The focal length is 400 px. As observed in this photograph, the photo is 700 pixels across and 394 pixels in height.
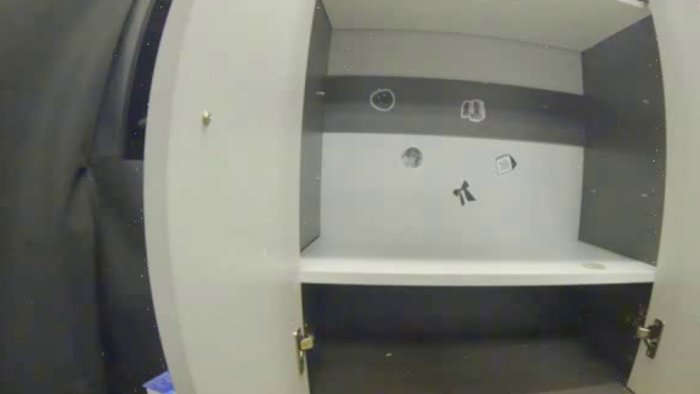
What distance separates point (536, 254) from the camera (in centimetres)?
50.6

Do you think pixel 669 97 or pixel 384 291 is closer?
pixel 669 97

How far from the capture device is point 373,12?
590 mm

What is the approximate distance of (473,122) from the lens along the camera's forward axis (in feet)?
2.129

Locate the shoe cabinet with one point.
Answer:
(464,266)

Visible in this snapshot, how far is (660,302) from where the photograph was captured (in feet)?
1.136

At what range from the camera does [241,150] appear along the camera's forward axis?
0.253 m

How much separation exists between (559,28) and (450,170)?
1.164 ft

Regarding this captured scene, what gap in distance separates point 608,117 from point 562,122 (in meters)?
0.104

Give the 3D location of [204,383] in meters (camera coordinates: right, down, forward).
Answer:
(-0.082, 0.110, 0.176)

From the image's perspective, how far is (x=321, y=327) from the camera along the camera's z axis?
624 mm

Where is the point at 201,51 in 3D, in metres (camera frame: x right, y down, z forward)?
(-0.080, -0.087, 0.181)

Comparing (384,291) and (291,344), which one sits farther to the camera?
(384,291)

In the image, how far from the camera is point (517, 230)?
0.649m

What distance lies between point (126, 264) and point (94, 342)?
268mm

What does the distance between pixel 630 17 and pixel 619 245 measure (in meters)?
0.413

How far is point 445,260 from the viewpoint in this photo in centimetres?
47.0

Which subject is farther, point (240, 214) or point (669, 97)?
point (669, 97)
